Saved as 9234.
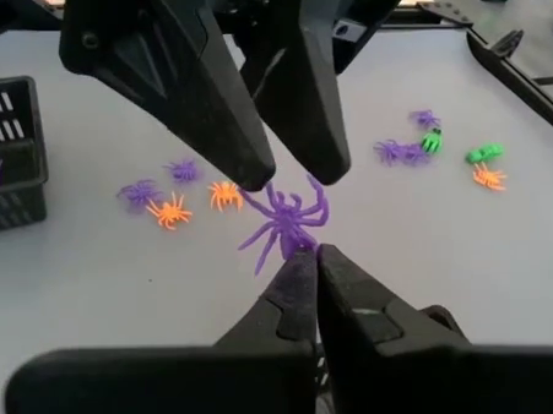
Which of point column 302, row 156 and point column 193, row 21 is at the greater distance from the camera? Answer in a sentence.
Point column 302, row 156 lies farther out.
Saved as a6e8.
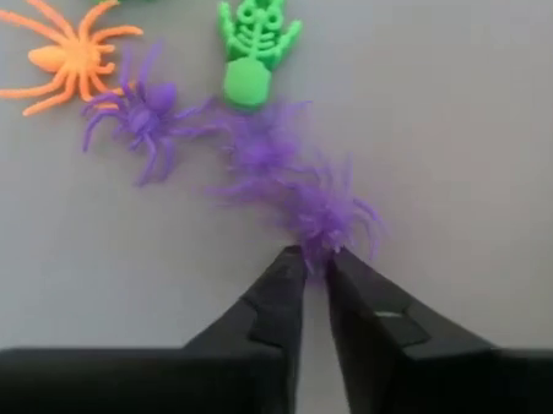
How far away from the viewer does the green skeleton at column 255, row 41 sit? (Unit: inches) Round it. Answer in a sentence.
The depth is 3 inches.
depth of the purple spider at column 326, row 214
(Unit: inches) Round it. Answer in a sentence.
I'd estimate 4 inches.
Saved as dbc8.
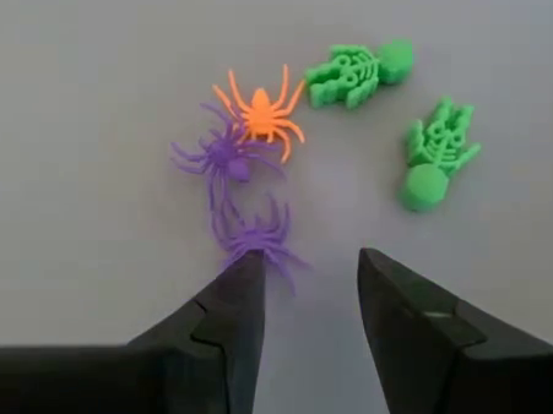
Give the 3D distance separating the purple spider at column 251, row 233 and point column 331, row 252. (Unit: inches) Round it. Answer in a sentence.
My estimate is 1 inch.
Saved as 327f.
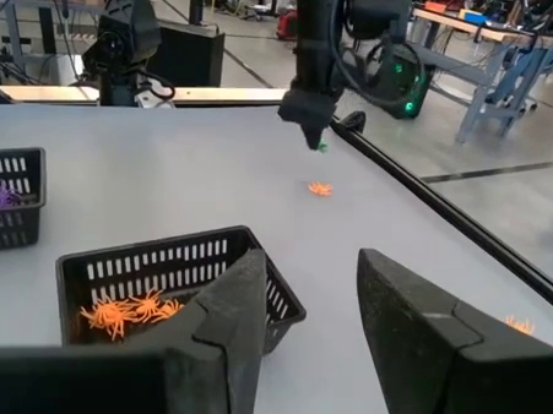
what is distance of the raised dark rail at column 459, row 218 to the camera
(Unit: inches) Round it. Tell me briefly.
Estimated at 20 inches.
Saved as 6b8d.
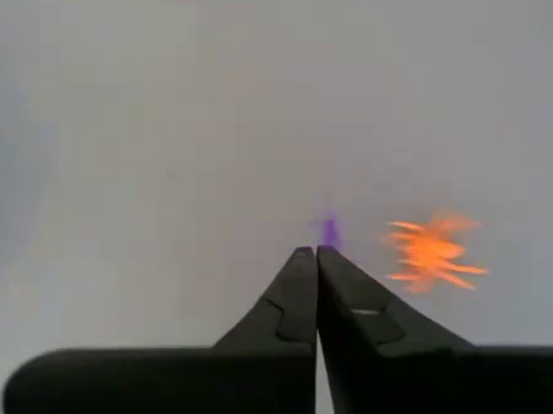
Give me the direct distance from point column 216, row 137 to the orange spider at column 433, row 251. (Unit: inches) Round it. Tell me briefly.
Estimated: 4 inches.
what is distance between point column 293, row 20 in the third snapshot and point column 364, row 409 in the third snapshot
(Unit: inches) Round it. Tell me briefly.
Somewhere around 5 inches.
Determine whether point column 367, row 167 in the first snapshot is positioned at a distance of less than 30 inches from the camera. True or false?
true
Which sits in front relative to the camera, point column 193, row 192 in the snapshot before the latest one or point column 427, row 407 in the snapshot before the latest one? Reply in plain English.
Should be point column 427, row 407 in the snapshot before the latest one.
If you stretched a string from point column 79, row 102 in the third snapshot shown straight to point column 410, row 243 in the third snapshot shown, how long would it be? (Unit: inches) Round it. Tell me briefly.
Somewhere around 5 inches.
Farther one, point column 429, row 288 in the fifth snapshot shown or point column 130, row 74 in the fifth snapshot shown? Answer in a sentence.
My answer is point column 130, row 74 in the fifth snapshot shown.
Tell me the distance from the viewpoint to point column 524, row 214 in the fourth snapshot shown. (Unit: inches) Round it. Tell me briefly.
Somewhere near 92 inches.
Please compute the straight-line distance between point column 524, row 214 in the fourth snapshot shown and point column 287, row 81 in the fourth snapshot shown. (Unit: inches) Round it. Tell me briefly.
Around 88 inches.
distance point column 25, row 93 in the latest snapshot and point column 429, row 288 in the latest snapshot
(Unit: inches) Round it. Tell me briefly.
approx 8 inches
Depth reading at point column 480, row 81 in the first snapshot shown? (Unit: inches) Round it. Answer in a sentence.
I'd estimate 18 inches.
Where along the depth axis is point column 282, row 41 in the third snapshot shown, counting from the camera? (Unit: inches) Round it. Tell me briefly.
Depth: 5 inches.
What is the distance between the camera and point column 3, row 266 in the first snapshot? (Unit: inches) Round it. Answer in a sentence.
I'd estimate 10 inches.
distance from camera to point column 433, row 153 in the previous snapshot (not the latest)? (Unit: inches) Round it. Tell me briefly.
Somewhere near 113 inches.
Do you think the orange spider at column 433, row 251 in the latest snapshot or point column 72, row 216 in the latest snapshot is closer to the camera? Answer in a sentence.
I'd say the orange spider at column 433, row 251 in the latest snapshot.
